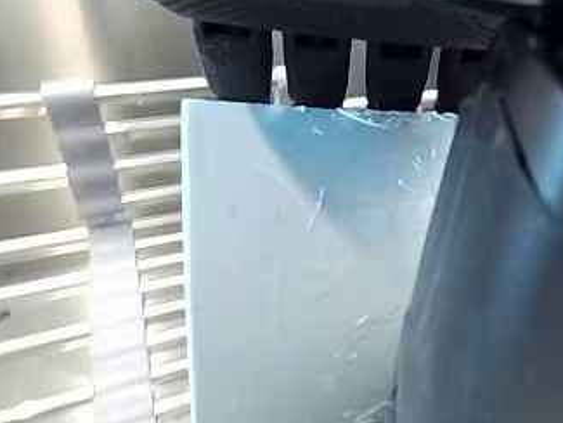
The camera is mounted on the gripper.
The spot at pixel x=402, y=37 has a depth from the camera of 8 centimeters.
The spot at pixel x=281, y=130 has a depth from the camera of 12 centimeters.
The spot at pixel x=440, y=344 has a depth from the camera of 7 centimeters.
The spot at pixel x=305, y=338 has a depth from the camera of 14 centimeters.
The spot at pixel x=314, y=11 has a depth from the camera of 7 centimeters.
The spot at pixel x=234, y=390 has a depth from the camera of 14 centimeters.
